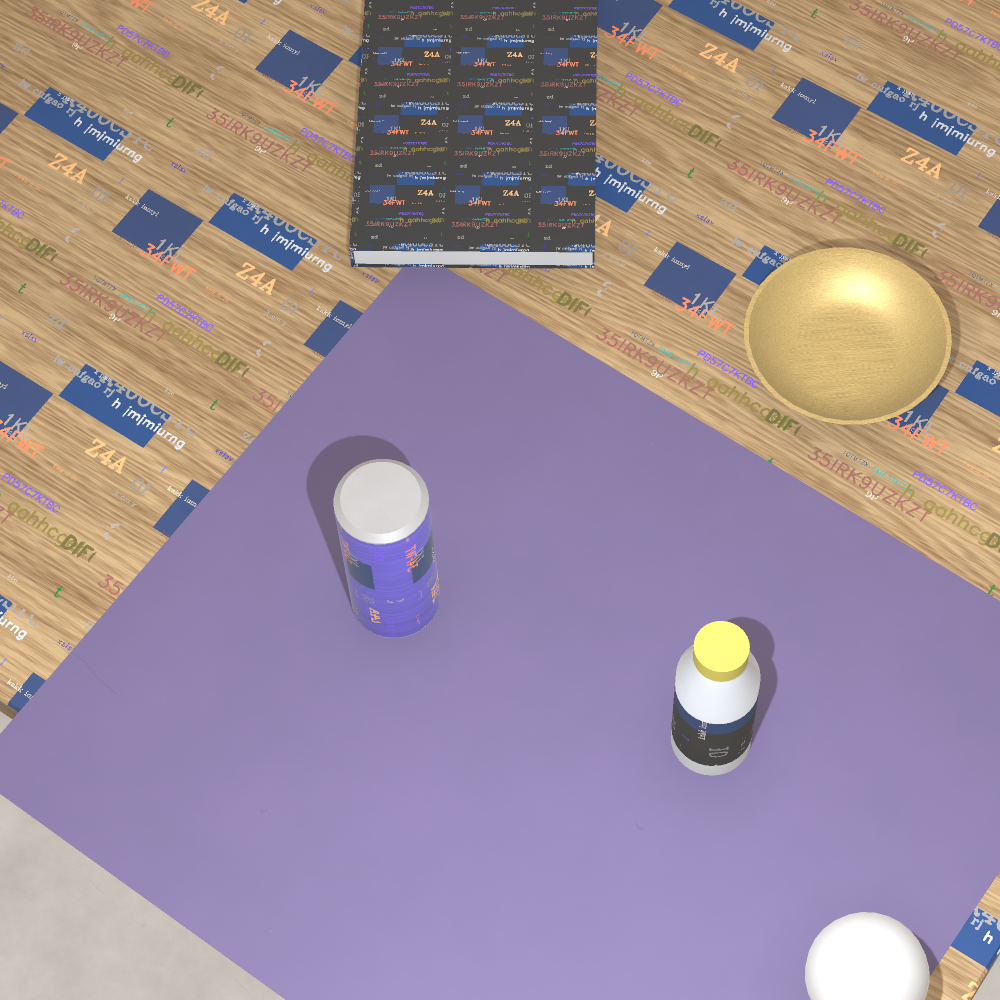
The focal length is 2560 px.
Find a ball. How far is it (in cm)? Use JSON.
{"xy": [866, 961], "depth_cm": 135.3}
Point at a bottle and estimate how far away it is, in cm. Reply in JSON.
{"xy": [715, 700], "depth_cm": 138.7}
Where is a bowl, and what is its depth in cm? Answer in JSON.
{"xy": [847, 336], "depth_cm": 160.3}
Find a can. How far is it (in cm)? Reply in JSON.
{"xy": [388, 547], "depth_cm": 140.9}
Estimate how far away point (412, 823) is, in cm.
146.6
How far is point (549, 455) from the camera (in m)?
1.574
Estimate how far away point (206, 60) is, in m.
1.721
